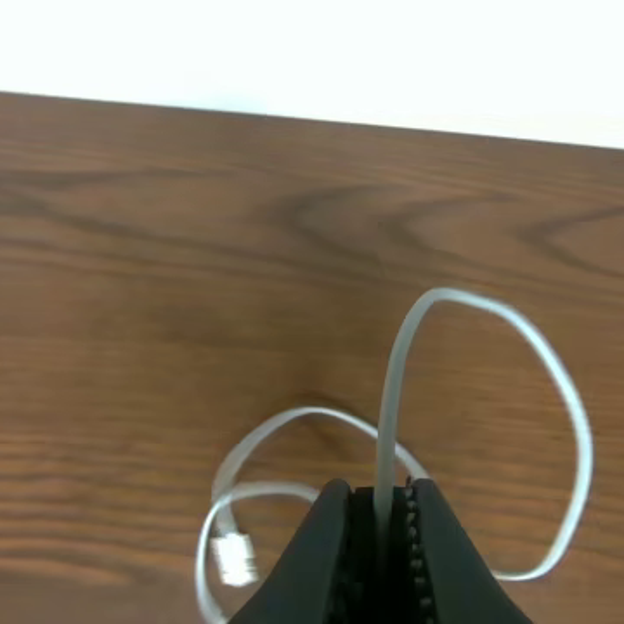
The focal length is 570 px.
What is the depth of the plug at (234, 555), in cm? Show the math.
Physical size ≈ 2.8 cm
Edges: (227, 535), (244, 584)
Size in the image = √((244 − 227)² + (584 − 535)²) = 52 px
Depth = focal length × physical size ÷ size in the image = 570 × 2.8 ÷ 52 = 30.7 cm
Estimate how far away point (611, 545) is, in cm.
34.9
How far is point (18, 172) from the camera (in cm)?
41.4
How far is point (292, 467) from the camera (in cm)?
34.6
